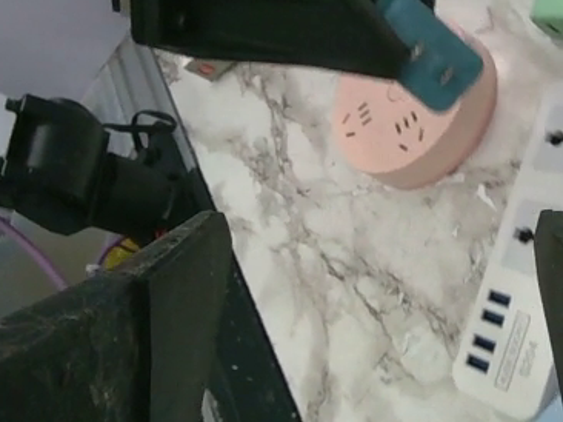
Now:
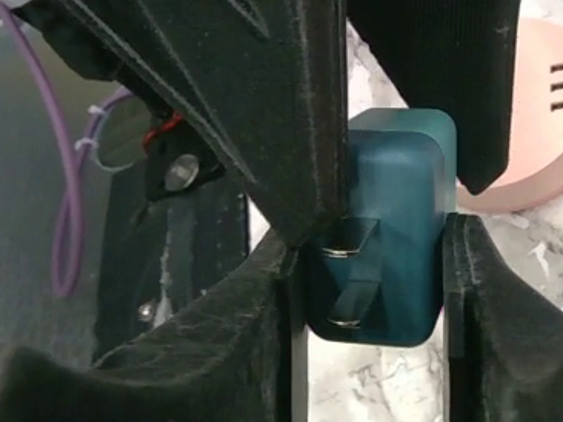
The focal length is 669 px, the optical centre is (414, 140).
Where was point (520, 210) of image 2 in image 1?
[454, 168]
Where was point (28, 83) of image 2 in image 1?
[27, 276]
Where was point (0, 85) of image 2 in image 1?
[4, 290]
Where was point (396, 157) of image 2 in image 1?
moved
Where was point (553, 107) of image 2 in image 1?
hidden
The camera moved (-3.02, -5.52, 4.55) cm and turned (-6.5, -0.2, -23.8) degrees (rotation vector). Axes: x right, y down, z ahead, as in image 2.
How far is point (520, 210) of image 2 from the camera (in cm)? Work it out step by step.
Match in image 1: (454, 168)
Lens distortion: small
With the camera's turn undone = (454, 168) rotated by (6.5, 0.2, 23.8) degrees = (457, 108)
Parallax in y = 108 − 210 = -102 px
Pixels from centre = 108 − 140 = -32 px
Depth = (focal length × move down − pixels from centre × move ahead) / parallax = (669 × (-5.52) − (-32) × 4.55) / (-102) = (-3692.88 − (-145.6)) / (-102) = -3547.28 / (-102) = 34.8 cm
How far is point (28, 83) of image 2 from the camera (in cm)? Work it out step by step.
Match in image 1: (27, 276)
Lens distortion: small
With the camera's turn undone = (27, 276) rotated by (6.5, 0.2, 23.8) degrees = (25, 35)
Parallax in y = 35 − 83 = -48 px
Pixels from centre = 35 − 140 = -105 px
Depth = (focal length × move down − pixels from centre × move ahead) / parallax = (669 × (-5.52) − (-105) × 4.55) / (-48) = (-3692.88 − (-477.75)) / (-48) = -3215.13 / (-48) = 67.0 cm
